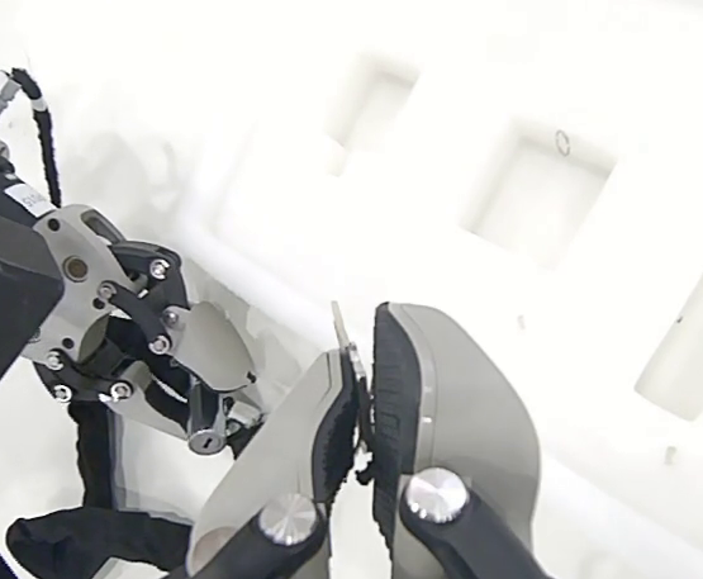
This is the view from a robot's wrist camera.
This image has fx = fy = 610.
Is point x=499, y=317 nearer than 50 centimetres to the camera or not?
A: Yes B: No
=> A: Yes
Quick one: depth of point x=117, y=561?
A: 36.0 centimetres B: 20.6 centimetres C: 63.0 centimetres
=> A: 36.0 centimetres
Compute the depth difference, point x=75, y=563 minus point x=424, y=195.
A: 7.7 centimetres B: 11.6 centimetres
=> A: 7.7 centimetres
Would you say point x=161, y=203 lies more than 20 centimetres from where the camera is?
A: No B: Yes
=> B: Yes
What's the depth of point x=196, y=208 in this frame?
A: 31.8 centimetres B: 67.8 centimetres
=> A: 31.8 centimetres
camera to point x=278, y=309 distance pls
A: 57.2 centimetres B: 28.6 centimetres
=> B: 28.6 centimetres
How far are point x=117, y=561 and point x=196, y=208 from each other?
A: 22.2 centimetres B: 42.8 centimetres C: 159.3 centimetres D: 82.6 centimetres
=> A: 22.2 centimetres
